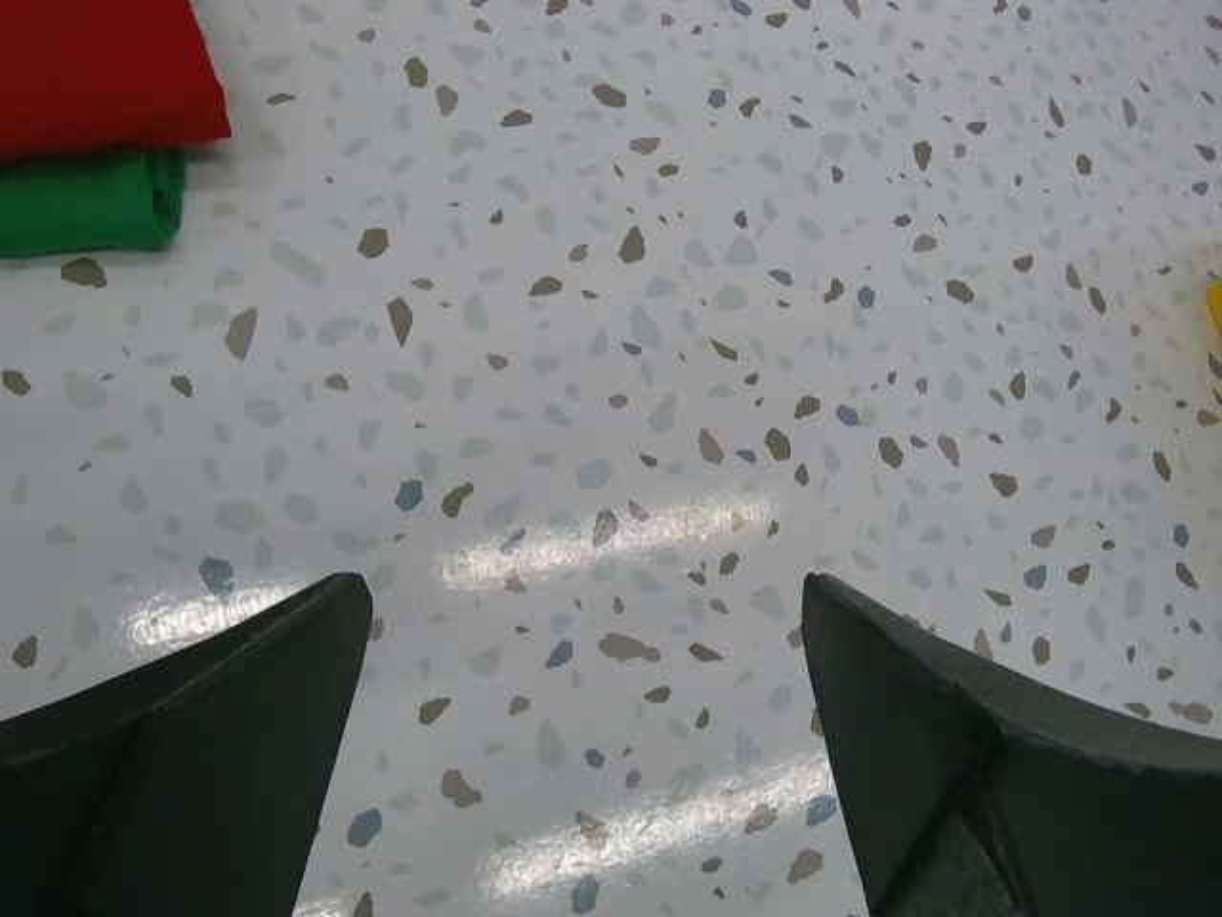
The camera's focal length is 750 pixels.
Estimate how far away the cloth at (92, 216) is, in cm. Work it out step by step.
Real size ≈ 3.9 cm
Opposite edges: (89, 157), (94, 248)
Size in the image = √((94 − 89)² + (248 − 157)²) = 91 px
Distance = focal length × real size / size in the image = 750 × 3.9 / 91 = 32.1 cm
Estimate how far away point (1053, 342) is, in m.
0.482
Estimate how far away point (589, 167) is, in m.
0.427
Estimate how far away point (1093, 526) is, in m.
0.450
